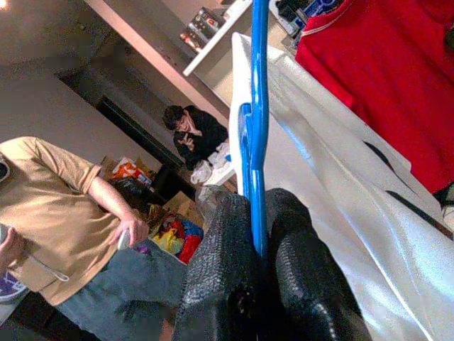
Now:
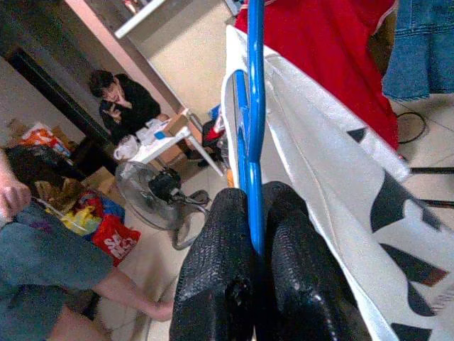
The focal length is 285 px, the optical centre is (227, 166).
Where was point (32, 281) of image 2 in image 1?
[140, 298]
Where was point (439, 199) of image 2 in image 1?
out of view
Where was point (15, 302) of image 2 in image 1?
[128, 315]
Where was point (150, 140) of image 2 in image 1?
[221, 163]
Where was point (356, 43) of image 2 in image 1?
[429, 42]
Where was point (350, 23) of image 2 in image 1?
[419, 24]
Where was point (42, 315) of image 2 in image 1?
[149, 328]
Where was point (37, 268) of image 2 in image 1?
[143, 286]
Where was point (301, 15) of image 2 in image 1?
[364, 27]
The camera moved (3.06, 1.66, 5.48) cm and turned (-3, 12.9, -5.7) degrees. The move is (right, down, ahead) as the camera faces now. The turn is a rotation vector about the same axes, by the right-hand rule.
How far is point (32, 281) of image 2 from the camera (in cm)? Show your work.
Match in image 1: (140, 298)
Lens distortion: small
Corrected for the turn = (140, 298) rotated by (3, -12.9, 5.7) degrees = (53, 280)
Parallax in x = 53 - 32 = 21 px
Pixels from centre = 53 - 227 = -174 px
Depth = (focal length * move right - pixels from centre * move ahead) / parallax = (285 * 3.06 - (-174) * 5.48) / 21 = (872.1 - (-953.52)) / 21 = 1825.62 / 21 = 86.9 cm
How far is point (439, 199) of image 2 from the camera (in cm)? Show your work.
Match in image 1: out of view, so can't triangulate
Depth by eye ≈ 84.8 cm
